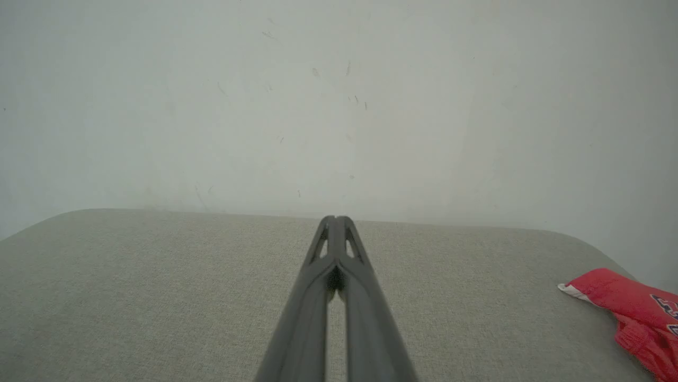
How far off is the spot at pixel 98,201 from the spot at pixel 550,26 in mm? Return JSON. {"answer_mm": 1120}
Report the depth difference of the spot at pixel 98,201 with respect to the spot at pixel 617,137. (in mm) Return JSON. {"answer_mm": 248}
depth of the spot at pixel 418,16
(in mm) Return JSON. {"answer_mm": 432}
How far does the spot at pixel 550,26 lie from the point of view of this shot in mm? Return JSON. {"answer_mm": 418}
How do the spot at pixel 438,286 and the spot at pixel 443,239 compare, which is closer to the camera? Return JSON. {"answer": "spot at pixel 438,286"}
What is the depth value of the spot at pixel 394,108 in mm? Return JSON. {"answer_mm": 496}
I'd like to know the distance between the spot at pixel 443,239 and the spot at pixel 394,108. (in mm) Return JSON. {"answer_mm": 254}
